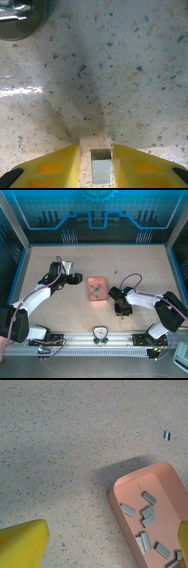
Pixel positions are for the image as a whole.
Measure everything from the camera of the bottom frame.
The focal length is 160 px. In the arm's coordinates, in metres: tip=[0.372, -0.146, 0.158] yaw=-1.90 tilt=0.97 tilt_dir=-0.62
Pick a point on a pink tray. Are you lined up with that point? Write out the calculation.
Pink tray: pixel (170, 484)
Where the gripper would land if lowered straight down: (72, 537)
Error right in the image ≈ 0.166 m
Error up in the image ≈ 0.093 m
Image right, in the arm's axes = (cos(yaw), sin(yaw)) = (cos(-1.90), sin(-1.90)) = (-0.323, -0.946)
Image up, in the arm's axes = (-sin(yaw), cos(yaw)) = (0.946, -0.323)
Move = error right × image right + error up × image up = 0.166 × (-0.323, -0.946) + 0.093 × (0.946, -0.323) = (0.034, -0.187) m
Goal = tip + move = (0.372, -0.146) + (0.034, -0.187) = (0.406, -0.333) m
Length of the move = √(0.034² + (-0.187)²) = 0.190 m
Lined up (within 0.02 m)? 0.190 ≥ 0.02, so no
